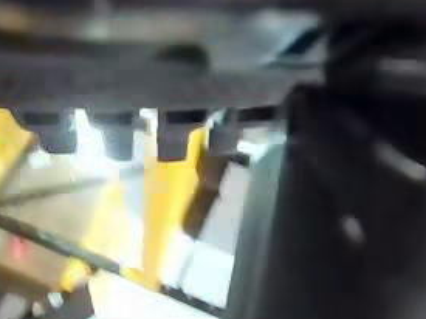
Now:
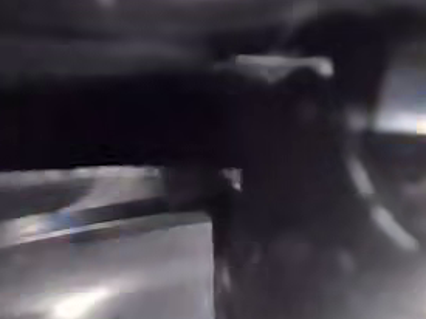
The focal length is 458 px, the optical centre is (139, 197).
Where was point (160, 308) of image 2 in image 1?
out of view
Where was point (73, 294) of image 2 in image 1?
out of view
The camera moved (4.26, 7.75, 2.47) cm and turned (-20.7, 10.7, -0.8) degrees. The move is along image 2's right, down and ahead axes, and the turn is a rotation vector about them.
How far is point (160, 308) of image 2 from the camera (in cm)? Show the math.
In image 1: out of view, so can't triangulate
Depth: about 12.0 cm
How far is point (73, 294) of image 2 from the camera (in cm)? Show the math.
In image 1: out of view, so can't triangulate
Depth: about 11.2 cm
